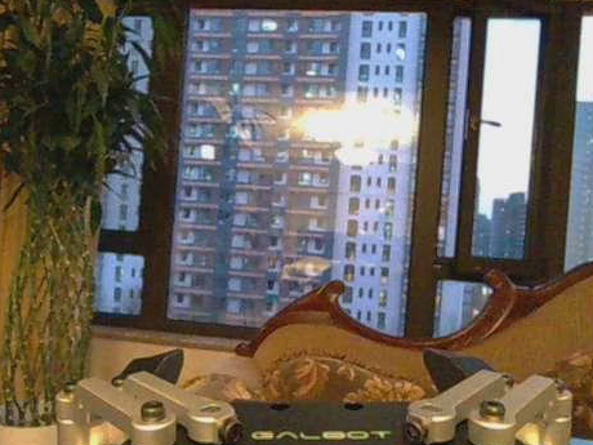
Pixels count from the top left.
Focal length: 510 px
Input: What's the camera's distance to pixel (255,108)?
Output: 94.2 in.
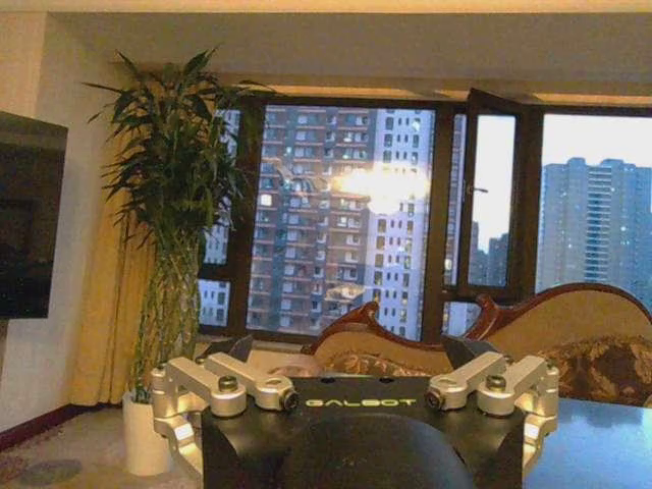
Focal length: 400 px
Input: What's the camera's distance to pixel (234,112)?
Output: 101.1 in.
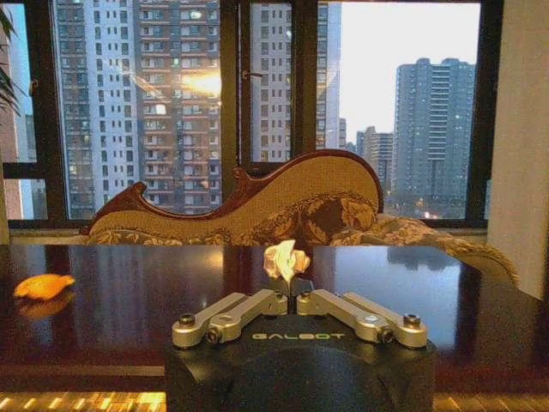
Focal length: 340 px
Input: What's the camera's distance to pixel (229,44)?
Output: 90.4 in.
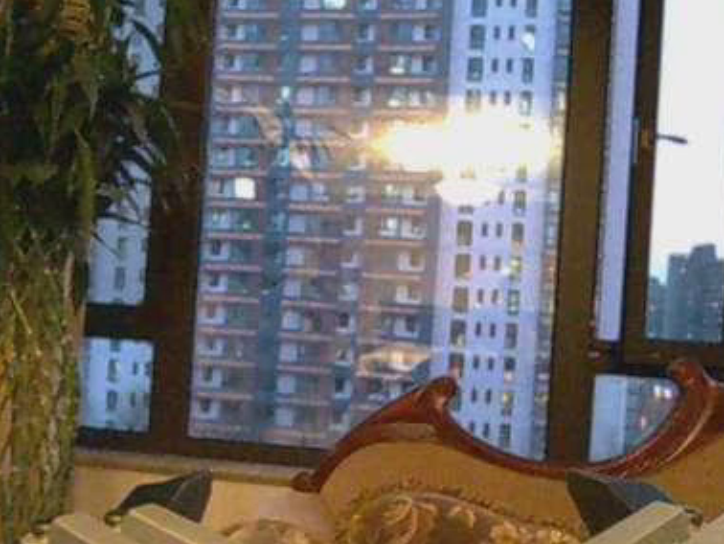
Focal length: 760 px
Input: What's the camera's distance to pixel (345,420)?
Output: 90.9 in.
